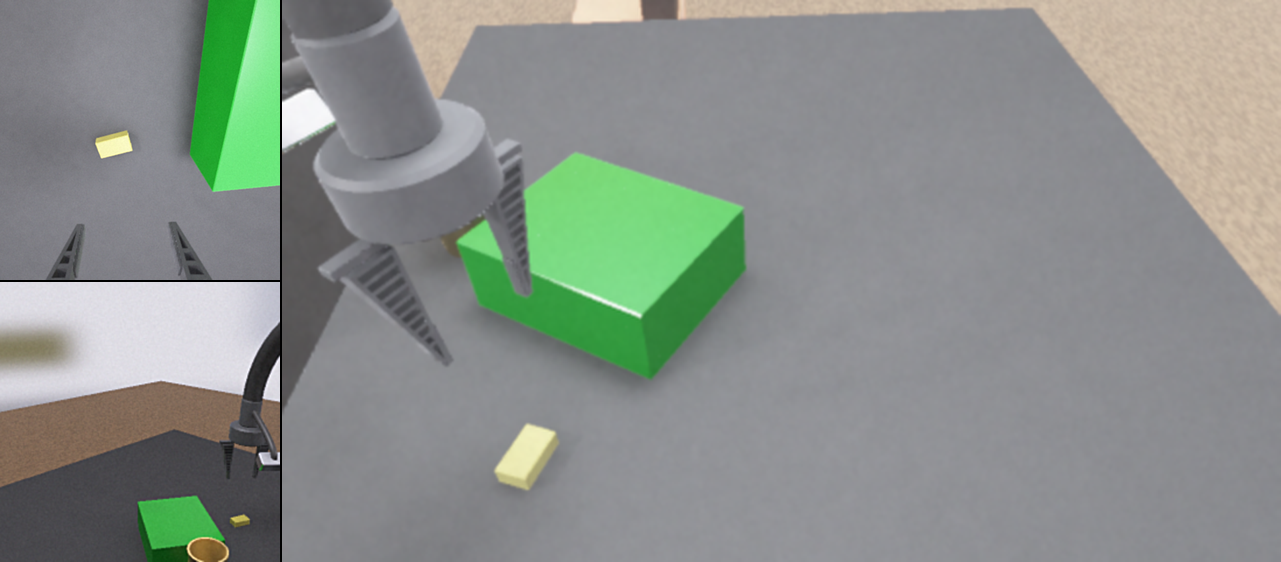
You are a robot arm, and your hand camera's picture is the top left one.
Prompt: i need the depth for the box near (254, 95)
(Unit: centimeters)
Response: Close to 16.6 cm.

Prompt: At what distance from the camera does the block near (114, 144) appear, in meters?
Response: Somewhere near 0.241 m.

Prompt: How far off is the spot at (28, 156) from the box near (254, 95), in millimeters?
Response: My estimate is 269 mm.

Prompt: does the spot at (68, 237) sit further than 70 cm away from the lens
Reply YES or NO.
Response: NO

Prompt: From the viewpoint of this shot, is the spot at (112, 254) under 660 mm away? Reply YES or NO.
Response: YES

